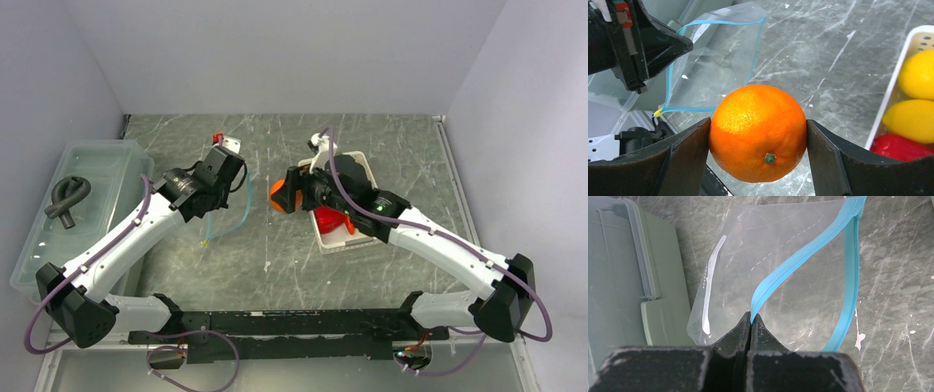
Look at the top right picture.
Could you estimate how far pixel (653, 67) is from the camera?
=> 9.1 inches, roughly.
what depth is the orange seen at (755, 122) at
=> 4.7 inches, roughly.
Tell me the distance from the camera to pixel (747, 128).
=> Looks like 4.7 inches.
Checking: how far is pixel (766, 140) from my camera right now?
=> 4.7 inches from the camera.
